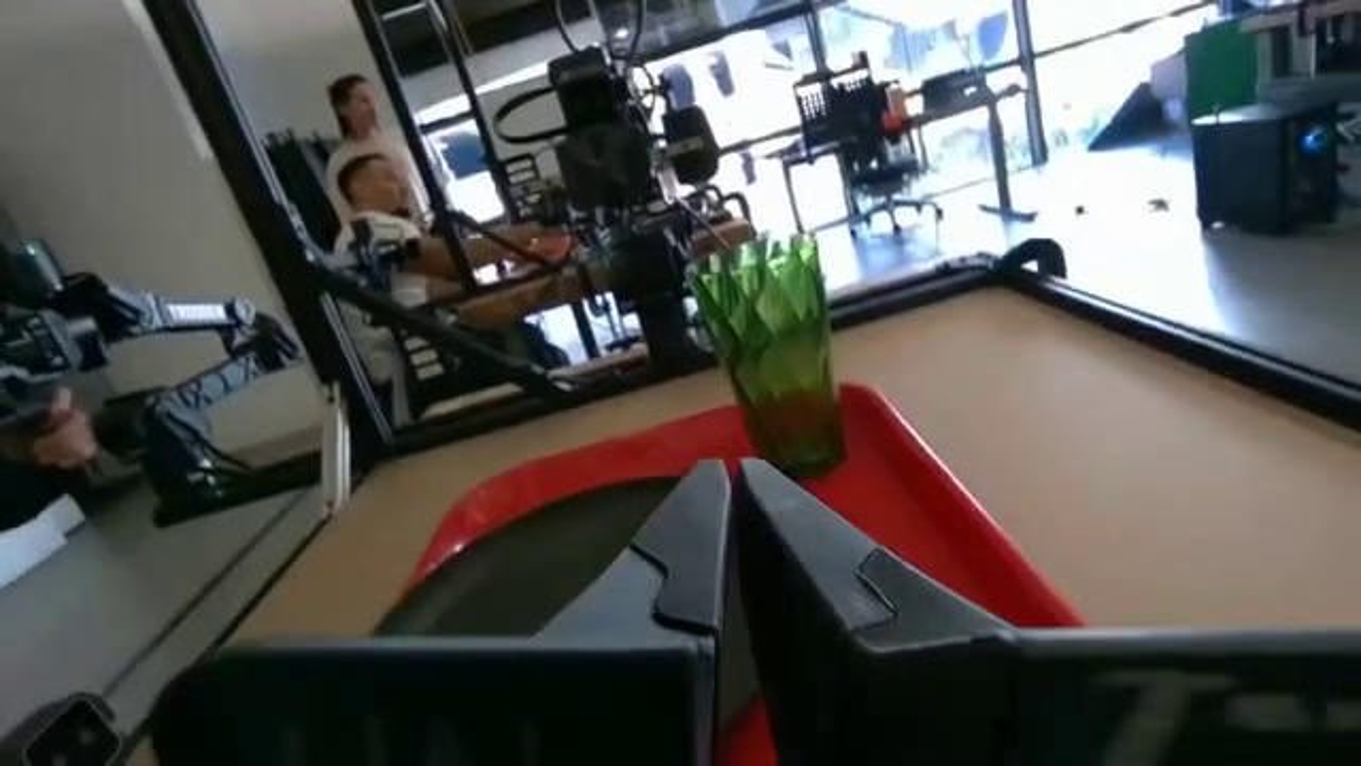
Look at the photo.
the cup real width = 70 mm
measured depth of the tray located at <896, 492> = 441 mm
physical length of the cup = 166 mm
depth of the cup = 454 mm
